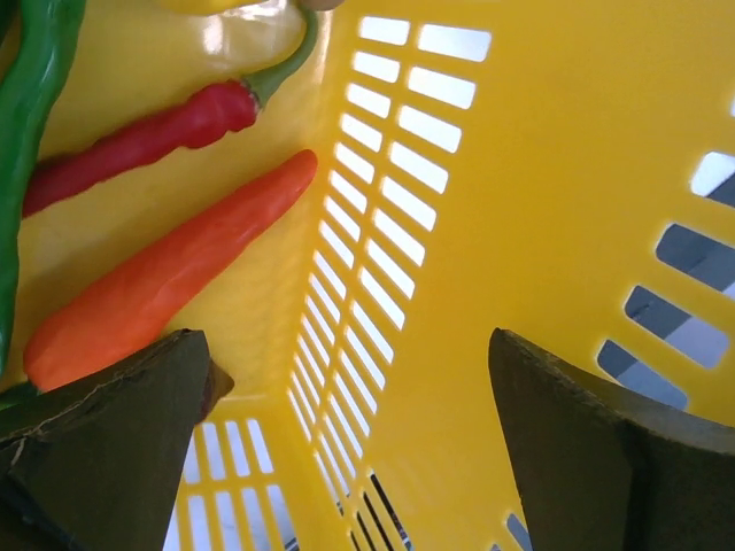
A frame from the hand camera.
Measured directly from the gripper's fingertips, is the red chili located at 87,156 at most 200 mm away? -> Yes.
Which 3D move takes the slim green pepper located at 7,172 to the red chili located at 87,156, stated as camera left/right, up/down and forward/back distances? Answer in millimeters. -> Right by 9 mm, up by 13 mm, forward by 32 mm.
